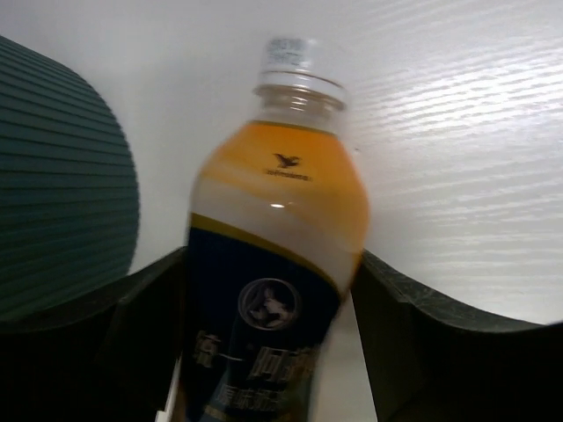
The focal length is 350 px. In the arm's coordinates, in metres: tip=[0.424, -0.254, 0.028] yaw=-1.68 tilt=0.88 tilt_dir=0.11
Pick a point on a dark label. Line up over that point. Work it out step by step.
Dark label: pixel (274, 265)
Where the gripper would land: (270, 253)
Error right in the picture: about 0.016 m
Error up in the picture: about 0.004 m
Picture right, in the arm's axes = (cos(yaw), sin(yaw)) = (cos(-1.68), sin(-1.68)) = (-0.109, -0.994)
Picture up, in the arm's axes = (-sin(yaw), cos(yaw)) = (0.994, -0.109)
Move = error right * picture right + error up * picture up = 0.016 * (-0.109, -0.994) + 0.004 * (0.994, -0.109) = (0.002, -0.016) m
New position = tip + move = (0.424, -0.254) + (0.002, -0.016) = (0.426, -0.270) m
Length of the move = sqrt(0.002^2 + (-0.016)^2) = 0.016 m
Lined up before the move (within 0.02 m)? 0.016 < 0.02, so yes
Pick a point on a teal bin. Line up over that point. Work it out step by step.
Teal bin: pixel (62, 176)
Where the gripper would land: (270, 253)
Error right in the picture: about -0.076 m
Error up in the picture: about 0.033 m
Picture right, in the arm's axes = (cos(yaw), sin(yaw)) = (cos(-1.68), sin(-1.68)) = (-0.109, -0.994)
Picture up, in the arm's axes = (-sin(yaw), cos(yaw)) = (0.994, -0.109)
Move = error right * picture right + error up * picture up = -0.076 * (-0.109, -0.994) + 0.033 * (0.994, -0.109) = (0.041, 0.072) m
New position = tip + move = (0.424, -0.254) + (0.041, 0.072) = (0.465, -0.182) m
Length of the move = sqrt(0.041^2 + 0.072^2) = 0.083 m
Lined up before the move (within 0.02 m)? 0.083 >= 0.02, so no
